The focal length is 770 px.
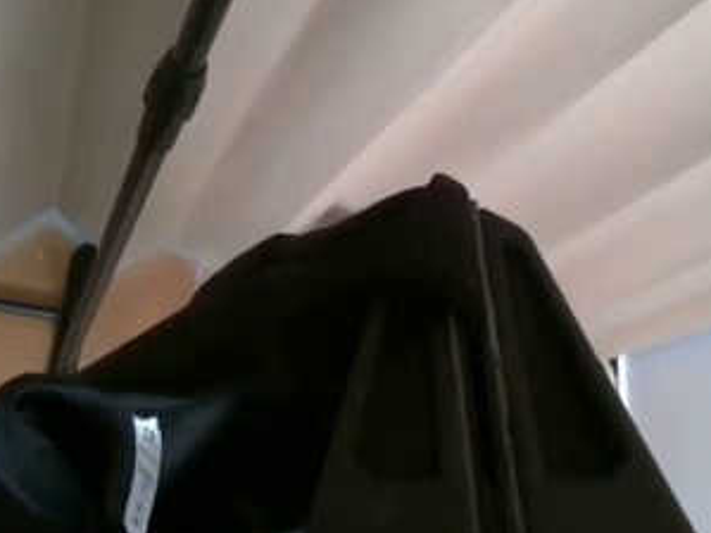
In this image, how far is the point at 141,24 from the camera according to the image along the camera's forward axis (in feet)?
2.423

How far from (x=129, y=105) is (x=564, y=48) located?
460 millimetres

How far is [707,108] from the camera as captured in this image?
77.9 cm

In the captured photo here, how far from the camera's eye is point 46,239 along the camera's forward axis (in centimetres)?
124.2

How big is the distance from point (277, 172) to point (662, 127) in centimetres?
46.7

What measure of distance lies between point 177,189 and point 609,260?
2.085ft

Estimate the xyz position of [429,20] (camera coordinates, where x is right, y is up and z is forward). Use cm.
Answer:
(6.9, 22.1, 69.4)

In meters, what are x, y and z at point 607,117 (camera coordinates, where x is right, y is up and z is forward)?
(0.270, 0.158, 0.809)

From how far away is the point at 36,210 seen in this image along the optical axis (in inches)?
45.01

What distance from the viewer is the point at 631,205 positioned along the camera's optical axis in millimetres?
972

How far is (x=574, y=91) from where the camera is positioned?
77.2 centimetres

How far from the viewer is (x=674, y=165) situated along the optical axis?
0.876m

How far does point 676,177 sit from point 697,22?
0.271 meters

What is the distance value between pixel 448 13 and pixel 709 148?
1.188 ft

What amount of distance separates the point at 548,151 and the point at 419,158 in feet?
0.536

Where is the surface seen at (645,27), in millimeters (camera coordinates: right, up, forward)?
(261, 213, 678)

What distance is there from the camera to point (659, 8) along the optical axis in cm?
65.6

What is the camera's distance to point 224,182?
3.599ft
